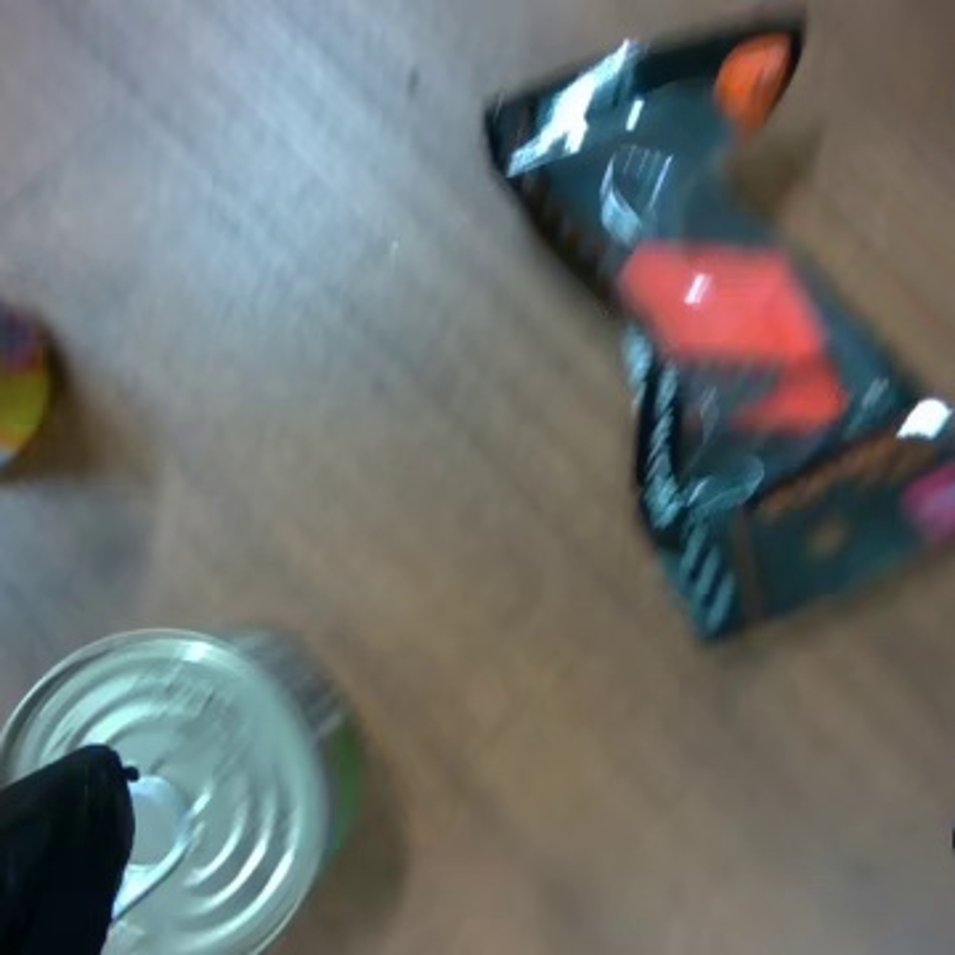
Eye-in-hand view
L/R offset to the tin can @ (218, 714): 7.0cm to the left.
TCP to the tin can @ (218, 714) along tool axis: 7.4cm.
